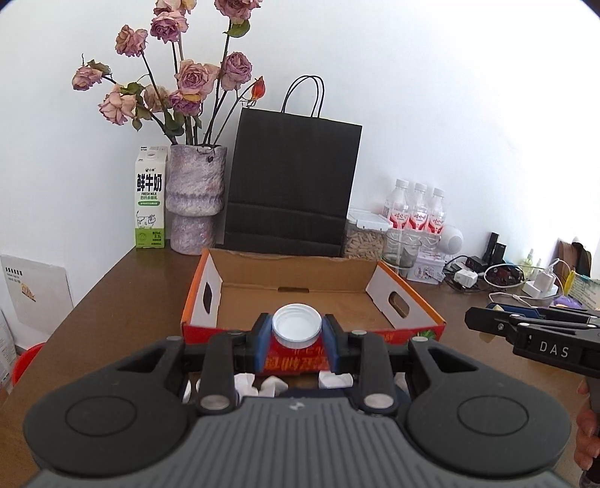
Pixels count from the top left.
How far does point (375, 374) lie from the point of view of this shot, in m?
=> 0.07 m
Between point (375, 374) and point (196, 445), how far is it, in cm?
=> 5 cm
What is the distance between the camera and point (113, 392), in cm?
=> 5 cm
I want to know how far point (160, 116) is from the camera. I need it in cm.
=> 51 cm
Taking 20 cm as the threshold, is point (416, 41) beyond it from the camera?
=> yes
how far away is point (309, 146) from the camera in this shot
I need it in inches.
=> 21 in
